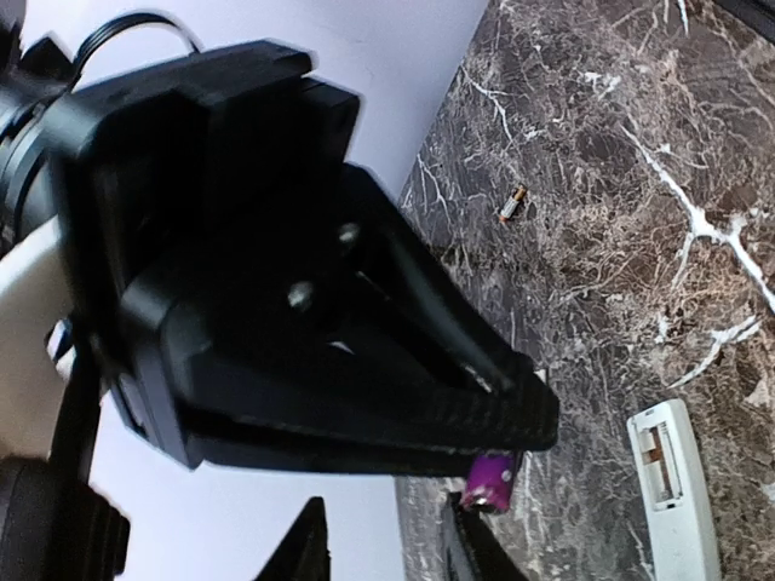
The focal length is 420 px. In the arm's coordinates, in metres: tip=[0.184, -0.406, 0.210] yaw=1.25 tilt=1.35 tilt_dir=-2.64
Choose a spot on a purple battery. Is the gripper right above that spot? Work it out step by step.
Purple battery: at (491, 477)
Where the gripper would land: (754, 423)
Offset right in the image ≈ 0.023 m (as if seen from straight overhead; perspective puts the point's pixel left of the landing spot)
Offset up in the image ≈ 0.010 m (as if seen from straight overhead; perspective puts the point's pixel below the landing spot)
Image right, in the arm's axes = (cos(yaw), sin(yaw)) = (cos(1.25), sin(1.25)) = (0.315, 0.949)
Image up, in the arm's axes = (-sin(yaw), cos(yaw)) = (-0.949, 0.315)
Move = offset right × image right + offset up × image up = 0.023 × (0.315, 0.949) + 0.010 × (-0.949, 0.315) = (-0.002, 0.025) m
Goal = tip + move = (0.184, -0.406) + (-0.002, 0.025) = (0.182, -0.381) m
Distance to move = √((-0.002)² + 0.025²) = 0.025 m
Lined up (within 0.02 m)? 0.025 ≥ 0.02, so no
